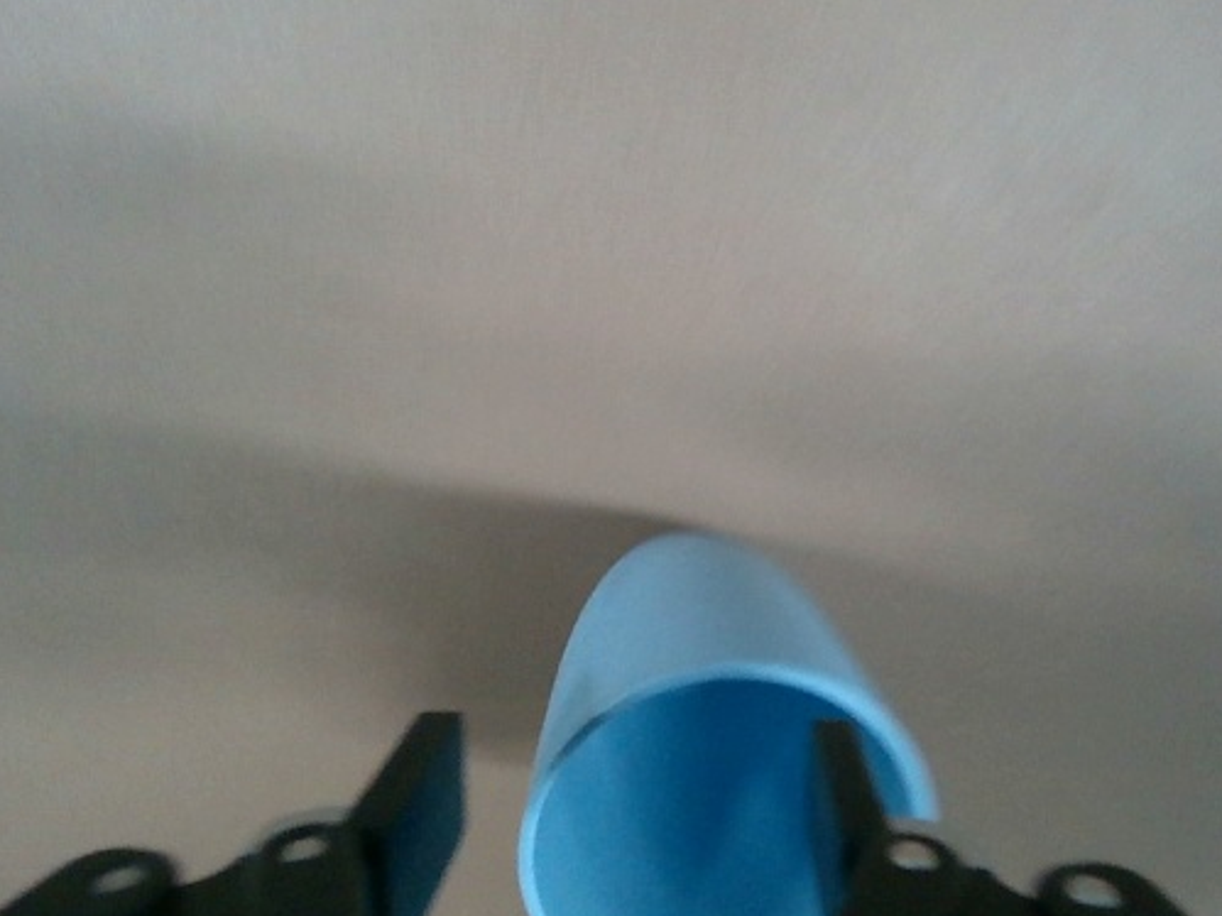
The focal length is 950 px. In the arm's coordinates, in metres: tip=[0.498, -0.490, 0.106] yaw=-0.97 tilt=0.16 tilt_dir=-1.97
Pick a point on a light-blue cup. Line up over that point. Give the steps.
Light-blue cup: pixel (667, 858)
Where the gripper would land: (623, 574)
Offset right in the picture ≈ 0.007 m
Offset up in the picture ≈ -0.047 m
Picture right, in the arm's axes = (cos(yaw), sin(yaw)) = (cos(-0.97), sin(-0.97)) = (0.565, -0.825)
Picture up, in the arm's axes = (-sin(yaw), cos(yaw)) = (0.825, 0.565)
Move = offset right × picture right + offset up × picture up = 0.007 × (0.565, -0.825) + (-0.047) × (0.825, 0.565) = (-0.035, -0.032) m
Target = tip + move = (0.498, -0.490) + (-0.035, -0.032) = (0.463, -0.522) m
Distance to move = √((-0.035)² + (-0.032)²) = 0.047 m
Already lined up (within 0.02 m)? 0.047 ≥ 0.02, so no
